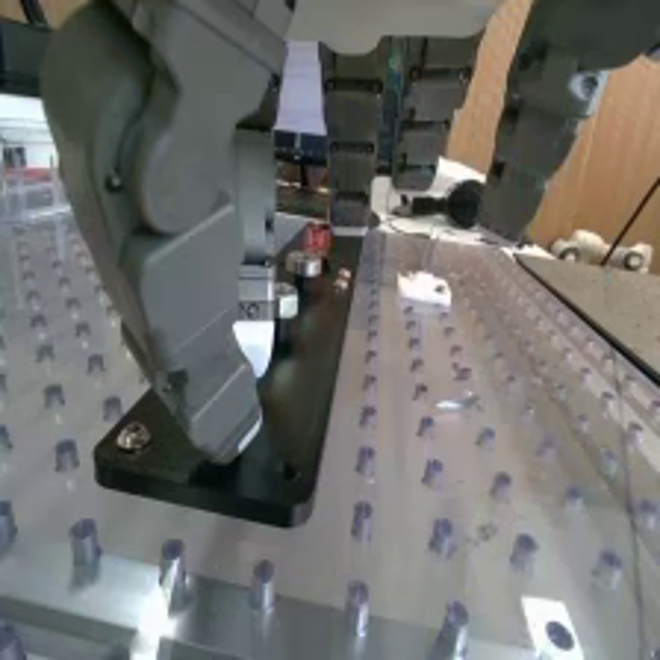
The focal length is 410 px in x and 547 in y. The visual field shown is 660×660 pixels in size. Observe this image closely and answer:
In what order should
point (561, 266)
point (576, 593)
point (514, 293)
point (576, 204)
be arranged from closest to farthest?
point (576, 593) < point (514, 293) < point (561, 266) < point (576, 204)

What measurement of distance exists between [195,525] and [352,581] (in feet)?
0.150

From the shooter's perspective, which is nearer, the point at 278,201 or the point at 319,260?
the point at 319,260

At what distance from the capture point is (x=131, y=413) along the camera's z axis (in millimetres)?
138

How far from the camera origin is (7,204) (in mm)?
391

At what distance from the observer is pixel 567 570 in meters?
0.117

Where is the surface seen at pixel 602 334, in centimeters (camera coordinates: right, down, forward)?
(20.4, 0.3, 30.5)

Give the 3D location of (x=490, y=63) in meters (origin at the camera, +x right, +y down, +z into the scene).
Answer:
(0.920, -1.177, 2.358)

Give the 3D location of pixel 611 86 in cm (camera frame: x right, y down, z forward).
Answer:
(168.4, -110.7, 243.2)

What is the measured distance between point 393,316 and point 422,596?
0.175 m

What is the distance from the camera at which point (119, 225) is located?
62 millimetres

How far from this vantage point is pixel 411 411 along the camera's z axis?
6.98 inches

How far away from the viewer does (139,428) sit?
0.432 ft

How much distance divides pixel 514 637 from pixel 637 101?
3.160 metres

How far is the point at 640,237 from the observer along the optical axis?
2602mm

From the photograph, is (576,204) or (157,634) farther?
(576,204)

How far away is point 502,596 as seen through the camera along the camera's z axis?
0.108 m

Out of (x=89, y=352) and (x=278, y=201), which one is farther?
(x=278, y=201)

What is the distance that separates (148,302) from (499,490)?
0.124 metres

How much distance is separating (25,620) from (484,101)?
273.1 cm

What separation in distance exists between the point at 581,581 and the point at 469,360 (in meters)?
0.119

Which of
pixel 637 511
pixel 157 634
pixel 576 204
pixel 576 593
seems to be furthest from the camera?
pixel 576 204

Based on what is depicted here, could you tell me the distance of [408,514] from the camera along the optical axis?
128 mm
